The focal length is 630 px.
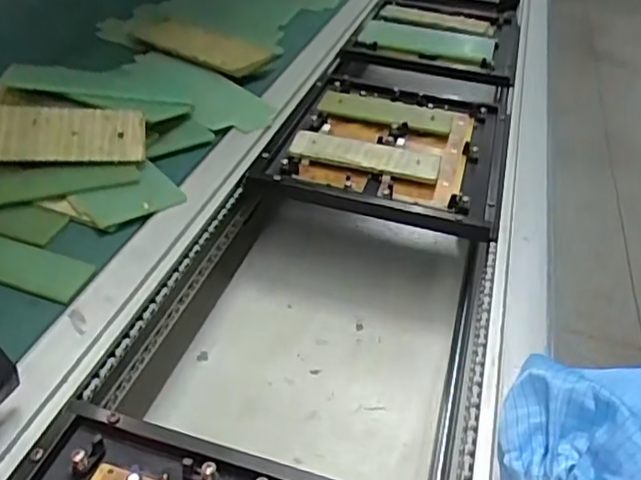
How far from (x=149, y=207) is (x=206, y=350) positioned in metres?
0.139

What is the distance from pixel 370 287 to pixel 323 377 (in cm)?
13.6

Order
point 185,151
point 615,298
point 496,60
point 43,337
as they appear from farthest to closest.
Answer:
point 615,298
point 496,60
point 185,151
point 43,337

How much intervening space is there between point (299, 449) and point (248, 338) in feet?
0.397

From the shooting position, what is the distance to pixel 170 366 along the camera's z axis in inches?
19.07

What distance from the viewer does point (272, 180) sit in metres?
0.582

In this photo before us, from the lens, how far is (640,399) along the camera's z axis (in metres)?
0.306

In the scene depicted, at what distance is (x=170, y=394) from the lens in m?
0.517

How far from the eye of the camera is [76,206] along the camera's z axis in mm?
514

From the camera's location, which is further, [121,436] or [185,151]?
[185,151]

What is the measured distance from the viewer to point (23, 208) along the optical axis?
50.7 centimetres

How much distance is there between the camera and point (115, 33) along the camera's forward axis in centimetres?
80.0

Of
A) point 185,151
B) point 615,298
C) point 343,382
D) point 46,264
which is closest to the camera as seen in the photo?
point 46,264

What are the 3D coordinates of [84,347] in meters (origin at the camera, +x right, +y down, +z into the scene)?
(-0.153, 0.070, 0.406)

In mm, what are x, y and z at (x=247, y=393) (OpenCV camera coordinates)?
(-62, 130, 531)

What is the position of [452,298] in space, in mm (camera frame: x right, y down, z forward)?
(132, 58, 635)

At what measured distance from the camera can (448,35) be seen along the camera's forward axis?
2.715 feet

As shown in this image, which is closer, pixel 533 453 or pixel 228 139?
pixel 533 453

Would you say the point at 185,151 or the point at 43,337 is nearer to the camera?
the point at 43,337

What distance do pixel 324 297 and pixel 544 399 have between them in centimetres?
34.8

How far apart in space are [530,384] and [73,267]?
328 mm

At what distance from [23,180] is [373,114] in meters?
0.356

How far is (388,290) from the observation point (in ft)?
2.126
